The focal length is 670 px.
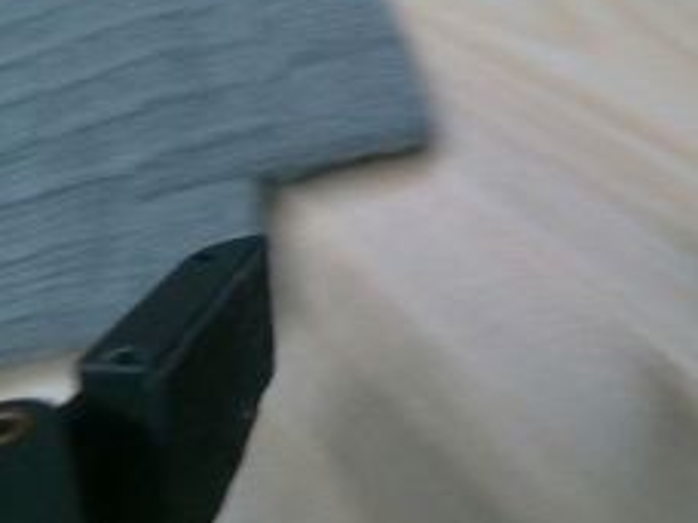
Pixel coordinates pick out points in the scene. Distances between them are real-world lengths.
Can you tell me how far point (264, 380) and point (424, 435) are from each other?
0.124 ft

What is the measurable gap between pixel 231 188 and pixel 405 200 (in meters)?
0.034

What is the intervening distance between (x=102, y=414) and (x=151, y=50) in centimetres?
10.2

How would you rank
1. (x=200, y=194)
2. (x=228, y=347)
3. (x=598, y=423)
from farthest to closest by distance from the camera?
(x=200, y=194) → (x=598, y=423) → (x=228, y=347)

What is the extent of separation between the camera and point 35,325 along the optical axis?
12.8 centimetres

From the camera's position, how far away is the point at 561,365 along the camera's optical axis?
0.118 metres

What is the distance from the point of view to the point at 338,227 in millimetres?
136

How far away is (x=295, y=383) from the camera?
0.406 ft

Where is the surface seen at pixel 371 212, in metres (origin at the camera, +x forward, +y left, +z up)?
(0.136, -0.005, 0.010)

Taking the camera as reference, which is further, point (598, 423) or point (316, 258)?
point (316, 258)

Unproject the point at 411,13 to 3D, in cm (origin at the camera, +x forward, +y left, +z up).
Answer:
(15.6, -1.5, 6.0)

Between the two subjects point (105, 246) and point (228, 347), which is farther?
point (105, 246)

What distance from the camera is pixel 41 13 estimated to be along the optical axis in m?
0.155

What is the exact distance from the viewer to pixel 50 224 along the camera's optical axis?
0.438 ft

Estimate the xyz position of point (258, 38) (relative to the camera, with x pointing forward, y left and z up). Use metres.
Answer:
(0.146, 0.019, 0.049)

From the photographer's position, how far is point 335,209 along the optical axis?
137 millimetres

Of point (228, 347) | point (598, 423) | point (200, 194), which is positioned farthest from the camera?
point (200, 194)

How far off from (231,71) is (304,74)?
0.051ft

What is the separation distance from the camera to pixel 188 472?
0.234ft

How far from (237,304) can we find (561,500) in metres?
0.065

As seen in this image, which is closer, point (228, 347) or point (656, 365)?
point (228, 347)

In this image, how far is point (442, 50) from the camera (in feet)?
0.493

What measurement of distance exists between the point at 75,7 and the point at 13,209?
0.051 m
